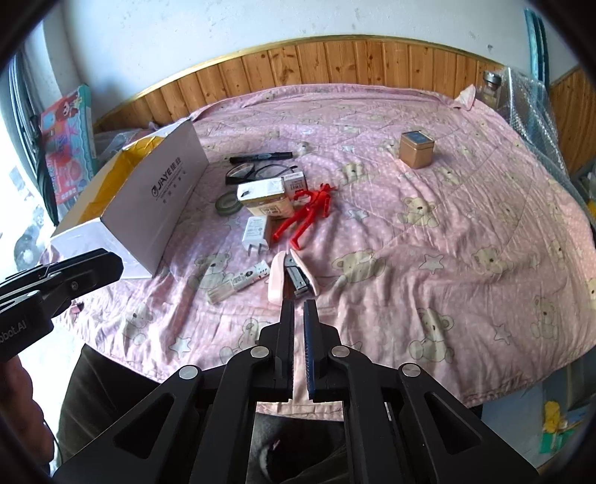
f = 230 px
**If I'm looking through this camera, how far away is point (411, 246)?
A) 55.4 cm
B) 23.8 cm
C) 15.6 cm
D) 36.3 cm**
B

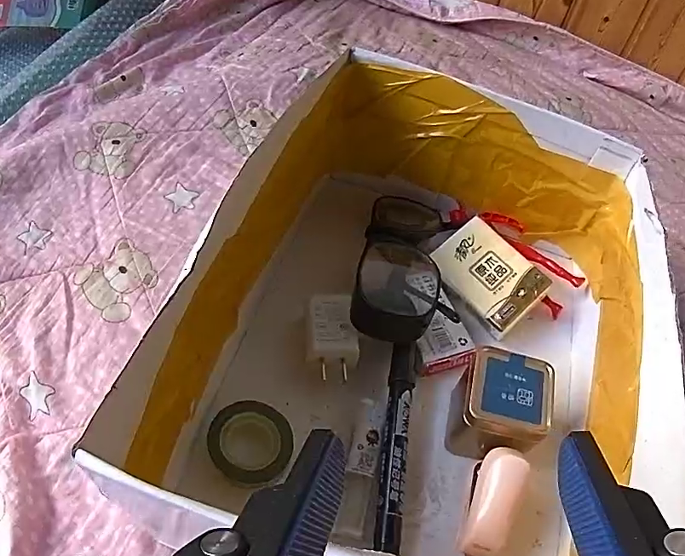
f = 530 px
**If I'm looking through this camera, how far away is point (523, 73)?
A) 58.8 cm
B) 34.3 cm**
A

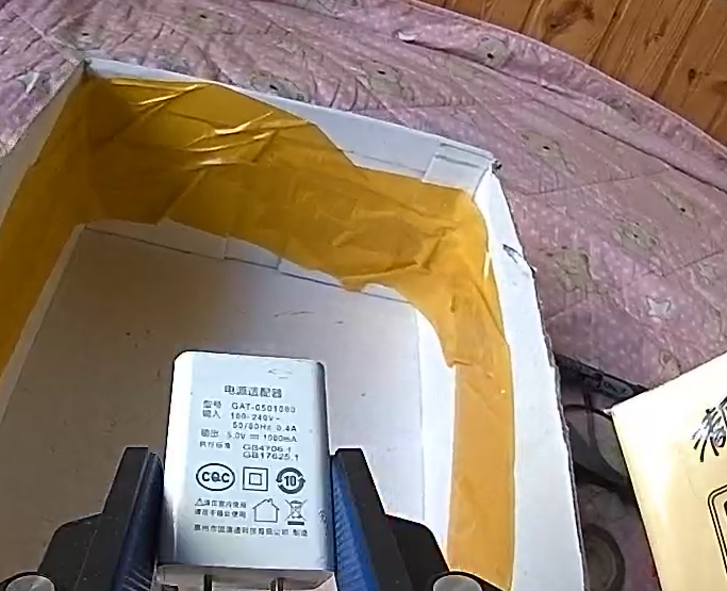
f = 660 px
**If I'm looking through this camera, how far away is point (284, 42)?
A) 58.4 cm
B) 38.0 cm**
A

